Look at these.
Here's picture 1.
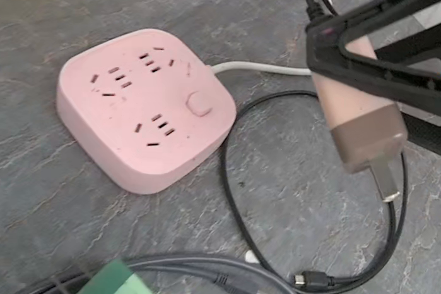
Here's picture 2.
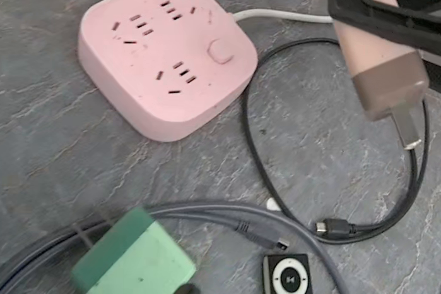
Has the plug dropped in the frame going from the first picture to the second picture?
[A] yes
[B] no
[B] no
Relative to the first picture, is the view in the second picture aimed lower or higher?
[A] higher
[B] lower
[B] lower
